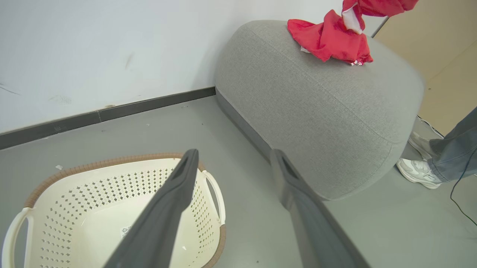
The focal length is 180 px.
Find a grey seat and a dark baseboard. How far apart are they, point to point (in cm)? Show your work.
Grey seat: at (328, 111), depth: about 40.0 cm
Dark baseboard: at (35, 132), depth: about 42.8 cm
Gap in the image plane: about 70.2 cm
Depth gap = 42.8 - 40.0 = 2.8 cm
Total distance = sqrt(gap in the image plane^2 + depth gap^2) = sqrt(70.2^2 + 2.8^2) = 70.3 cm
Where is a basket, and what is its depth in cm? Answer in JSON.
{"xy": [85, 206], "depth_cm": 35.8}
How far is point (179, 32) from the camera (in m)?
0.482
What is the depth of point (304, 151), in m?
0.462
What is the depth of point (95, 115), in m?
0.507
